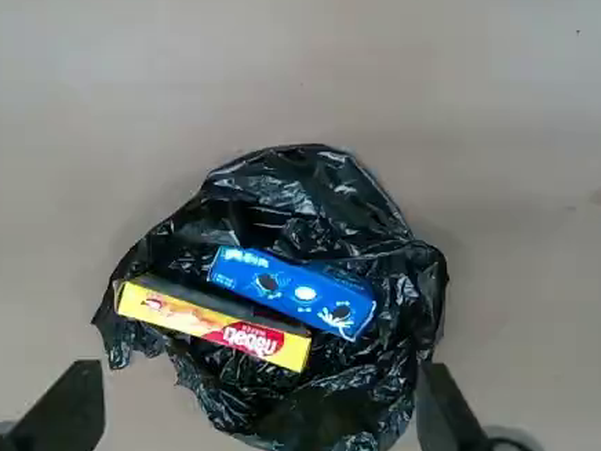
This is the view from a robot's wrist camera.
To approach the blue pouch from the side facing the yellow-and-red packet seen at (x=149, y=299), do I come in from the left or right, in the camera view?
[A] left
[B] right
[A] left
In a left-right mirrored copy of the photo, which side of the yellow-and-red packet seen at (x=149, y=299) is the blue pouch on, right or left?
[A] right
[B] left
[B] left
